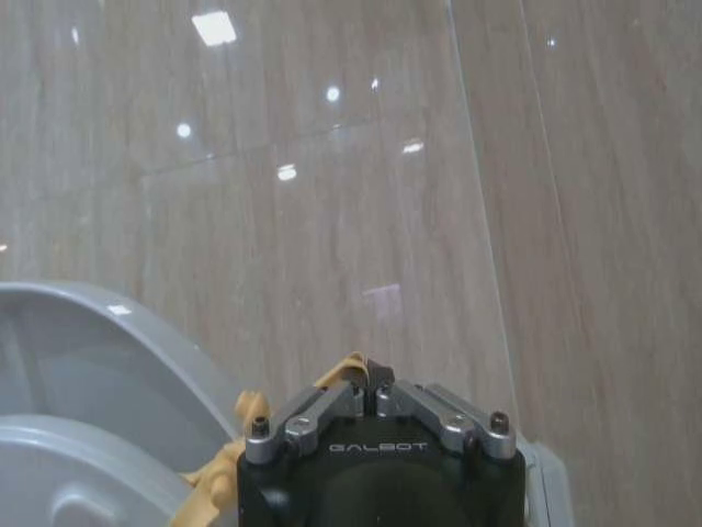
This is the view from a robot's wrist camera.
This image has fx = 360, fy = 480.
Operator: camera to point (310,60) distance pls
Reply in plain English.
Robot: Point (310,60) lies at roughly 29.3 inches from the camera.
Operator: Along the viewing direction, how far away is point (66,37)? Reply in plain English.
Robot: The depth of point (66,37) is 30.9 inches.
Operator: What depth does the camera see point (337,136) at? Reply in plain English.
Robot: The range from the camera to point (337,136) is 28.7 inches.
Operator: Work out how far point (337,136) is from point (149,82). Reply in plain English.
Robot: A straight line from point (337,136) to point (149,82) would be 16.7 inches long.
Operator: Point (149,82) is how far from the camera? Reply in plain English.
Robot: Along the camera's viewing axis, point (149,82) is 30.1 inches out.
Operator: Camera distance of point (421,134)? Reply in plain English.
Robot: Relative to the camera, point (421,134) sits at a depth of 28.3 inches.
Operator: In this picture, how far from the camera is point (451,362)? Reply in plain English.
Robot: The z-distance from the camera to point (451,362) is 26.8 inches.
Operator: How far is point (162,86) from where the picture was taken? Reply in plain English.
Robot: From the look of it, point (162,86) is 30.0 inches from the camera.
